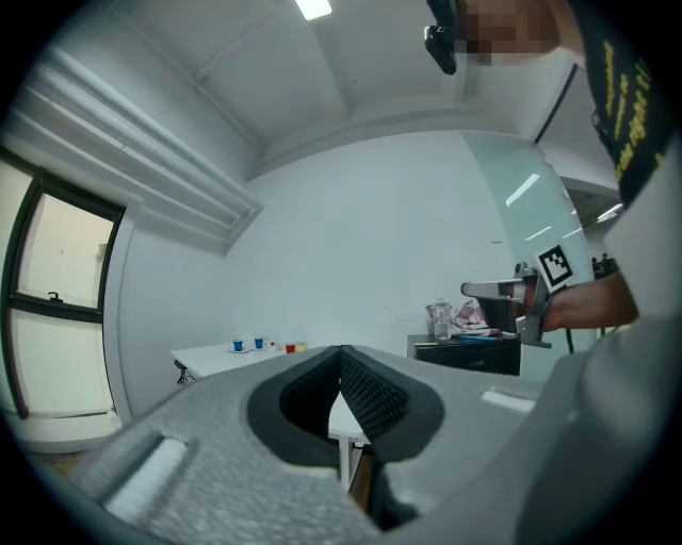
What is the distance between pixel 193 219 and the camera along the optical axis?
1.206 metres

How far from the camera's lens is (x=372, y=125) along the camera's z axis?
1.481m

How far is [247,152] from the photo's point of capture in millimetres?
1715

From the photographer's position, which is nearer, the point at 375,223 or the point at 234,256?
the point at 375,223

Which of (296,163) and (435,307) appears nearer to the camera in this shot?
(435,307)

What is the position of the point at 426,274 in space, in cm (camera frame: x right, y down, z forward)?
(52.6, 2.2, 90.2)

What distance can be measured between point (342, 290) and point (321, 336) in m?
0.351

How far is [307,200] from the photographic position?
4.285ft

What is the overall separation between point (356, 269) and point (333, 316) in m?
0.347

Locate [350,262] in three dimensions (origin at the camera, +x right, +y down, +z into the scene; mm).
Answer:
(69, -54, 1072)

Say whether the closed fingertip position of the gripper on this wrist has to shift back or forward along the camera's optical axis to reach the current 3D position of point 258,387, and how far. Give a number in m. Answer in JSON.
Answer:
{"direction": "back", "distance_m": 0.053}

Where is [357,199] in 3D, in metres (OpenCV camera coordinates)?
(0.134, -0.536, 1.151)

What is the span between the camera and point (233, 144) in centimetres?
147.1

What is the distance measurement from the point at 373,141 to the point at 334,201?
74.3cm

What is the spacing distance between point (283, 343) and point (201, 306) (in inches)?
36.19

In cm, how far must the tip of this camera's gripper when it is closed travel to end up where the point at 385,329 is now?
90.1

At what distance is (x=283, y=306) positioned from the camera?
1175mm

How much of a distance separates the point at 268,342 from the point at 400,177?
154.1cm

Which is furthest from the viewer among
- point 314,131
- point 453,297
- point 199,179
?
point 314,131

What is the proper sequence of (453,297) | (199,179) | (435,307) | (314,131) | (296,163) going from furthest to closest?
(314,131), (296,163), (199,179), (453,297), (435,307)

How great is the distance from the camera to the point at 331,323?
1.030 m

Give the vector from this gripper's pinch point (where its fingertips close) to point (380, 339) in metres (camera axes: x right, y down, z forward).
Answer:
(0.241, 0.362, 0.801)

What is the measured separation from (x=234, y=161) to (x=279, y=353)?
2.159 metres

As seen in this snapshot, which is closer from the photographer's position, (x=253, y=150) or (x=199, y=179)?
(x=199, y=179)

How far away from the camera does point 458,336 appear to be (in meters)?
0.592

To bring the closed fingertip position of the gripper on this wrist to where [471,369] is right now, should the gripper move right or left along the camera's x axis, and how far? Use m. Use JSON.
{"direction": "right", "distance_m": 0.455}

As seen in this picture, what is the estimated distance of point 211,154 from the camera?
1.210 metres
